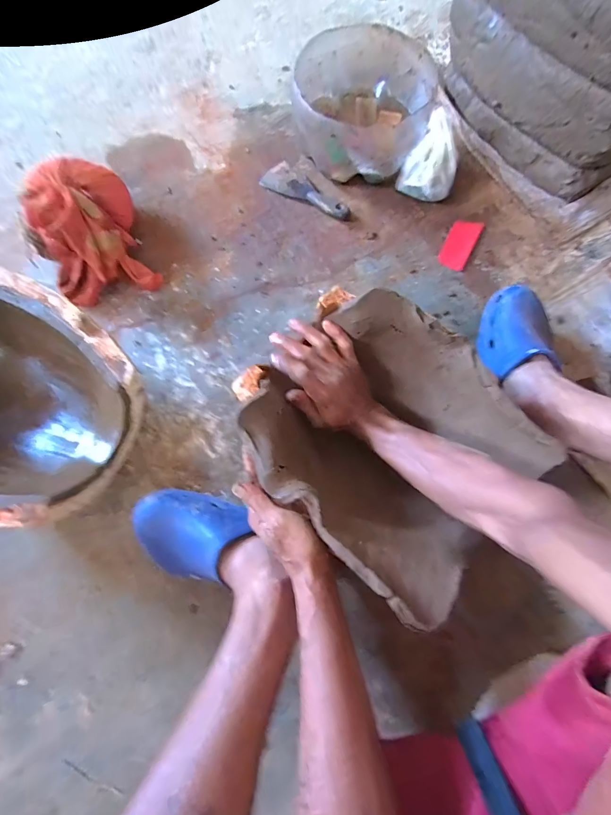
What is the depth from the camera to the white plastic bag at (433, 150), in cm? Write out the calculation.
Opposite edges: (443, 106), (400, 192)
Real size across the line of sight ≈ 17.6 cm
Size in pixels = √((443 - 400)² + (192 - 106)²) = 96 px
Focal length ≈ 370 px
Distance from the camera = focal length × real size / size in pixels = 370 × 17.6 / 96 = 67.8 cm
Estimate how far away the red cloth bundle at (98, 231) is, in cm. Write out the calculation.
Opposite edges: (42, 162), (96, 304)
Real size across the line of sight ≈ 24.7 cm
Size in pixels = √((96 - 42)² + (304 - 162)²) = 152 px
Distance from the camera = focal length × real size / size in pixels = 370 × 24.7 / 152 = 60.1 cm
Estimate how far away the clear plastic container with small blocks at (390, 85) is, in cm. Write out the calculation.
Opposite edges: (370, 23), (370, 182)
Real size across the line of sight ≈ 28.9 cm
Size in pixels = 182 - 23 = 159 px
Distance from the camera = focal length × real size / size in pixels = 370 × 28.9 / 159 = 67.3 cm
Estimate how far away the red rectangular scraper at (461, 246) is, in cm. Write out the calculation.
Opposite edges: (475, 222), (451, 270)
Real size across the line of sight ≈ 9.7 cm
Size in pixels = √((475 - 451)² + (270 - 222)²) = 54 px
Distance from the camera = focal length × real size / size in pixels = 370 × 9.7 / 54 = 66.5 cm
